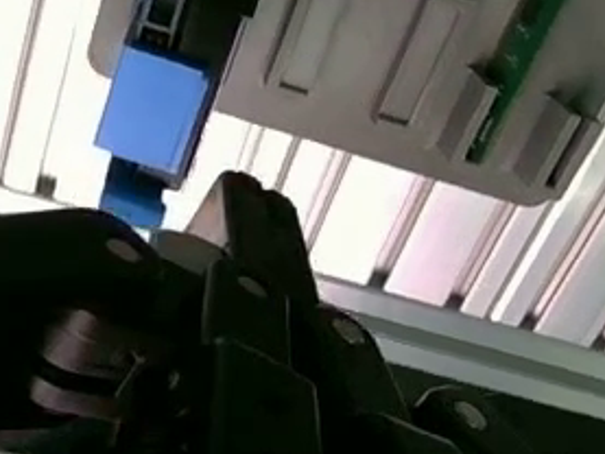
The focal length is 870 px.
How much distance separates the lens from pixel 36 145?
0.365m

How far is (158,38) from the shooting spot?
198 mm

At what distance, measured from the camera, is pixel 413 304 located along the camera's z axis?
1.384ft

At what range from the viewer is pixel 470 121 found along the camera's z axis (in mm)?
350

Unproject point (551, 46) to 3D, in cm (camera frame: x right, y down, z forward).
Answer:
(9.6, -7.0, 36.2)

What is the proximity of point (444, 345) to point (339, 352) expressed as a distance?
0.323m

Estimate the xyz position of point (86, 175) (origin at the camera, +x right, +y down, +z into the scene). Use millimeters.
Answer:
(-95, -23, 374)

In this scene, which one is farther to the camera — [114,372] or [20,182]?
[20,182]

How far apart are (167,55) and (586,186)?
0.847 feet

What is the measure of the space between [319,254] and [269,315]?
285mm

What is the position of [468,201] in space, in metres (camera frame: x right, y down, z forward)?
(0.072, -0.010, 0.399)

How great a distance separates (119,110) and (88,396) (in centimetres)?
10.2

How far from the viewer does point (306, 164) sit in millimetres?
383

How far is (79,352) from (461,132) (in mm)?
266

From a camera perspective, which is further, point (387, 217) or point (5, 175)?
point (387, 217)

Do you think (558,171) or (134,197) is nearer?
(134,197)

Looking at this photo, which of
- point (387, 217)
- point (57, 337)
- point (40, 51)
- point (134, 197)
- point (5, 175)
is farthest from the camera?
point (387, 217)

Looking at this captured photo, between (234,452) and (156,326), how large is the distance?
0.112 feet

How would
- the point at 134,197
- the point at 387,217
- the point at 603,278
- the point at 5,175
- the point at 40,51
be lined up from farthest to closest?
the point at 603,278
the point at 387,217
the point at 5,175
the point at 40,51
the point at 134,197

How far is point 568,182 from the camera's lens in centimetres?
36.7

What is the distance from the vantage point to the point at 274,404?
0.093 meters

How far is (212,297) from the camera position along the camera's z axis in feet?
0.380

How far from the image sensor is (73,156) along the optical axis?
369 mm
